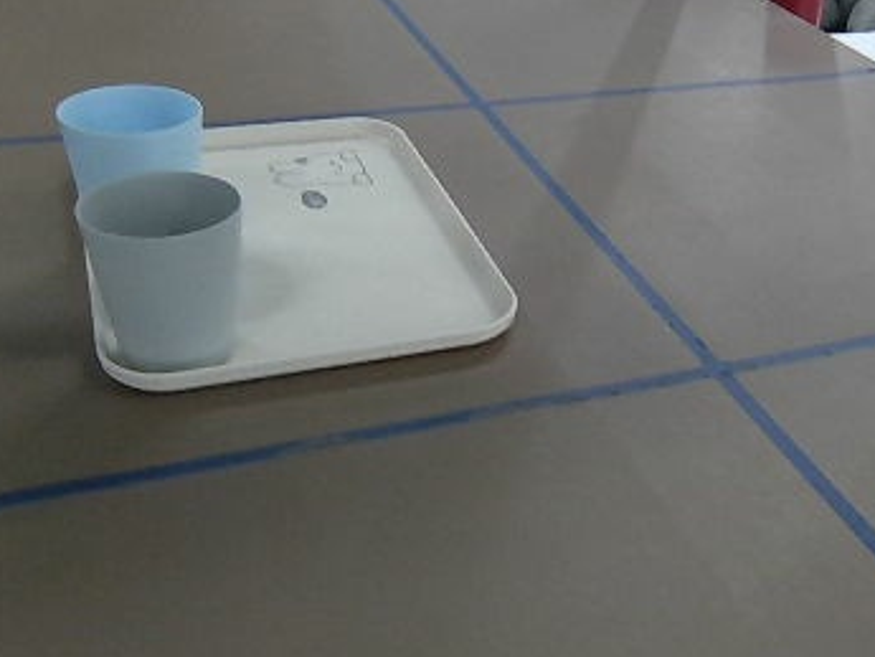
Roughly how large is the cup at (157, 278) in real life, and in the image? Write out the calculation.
True size ≈ 9.9 cm
Opposite edges: (157, 173), (157, 369)
Apparent size = 369 − 173 = 196 px
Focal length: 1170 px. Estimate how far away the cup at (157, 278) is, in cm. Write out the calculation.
Depth = focal length × true size / apparent size = 1170 × 9.9 / 196 = 59.1 cm
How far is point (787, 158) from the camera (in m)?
0.896
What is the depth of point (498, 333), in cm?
65.1
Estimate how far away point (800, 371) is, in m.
0.641
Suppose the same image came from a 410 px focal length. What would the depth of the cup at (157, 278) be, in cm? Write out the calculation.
Depth = focal length × true size / apparent size = 410 × 9.9 / 196 = 20.7 cm
